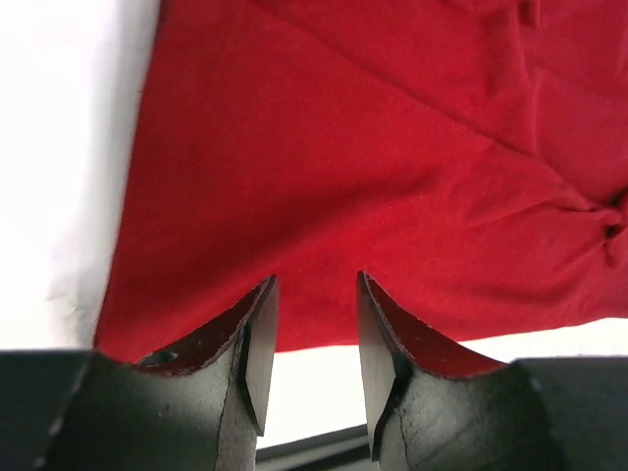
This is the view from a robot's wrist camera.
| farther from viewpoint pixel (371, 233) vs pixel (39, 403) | pixel (371, 233) |
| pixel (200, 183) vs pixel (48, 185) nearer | pixel (48, 185) |
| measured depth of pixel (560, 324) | 379 millimetres |
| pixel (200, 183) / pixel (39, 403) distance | 140 millimetres |
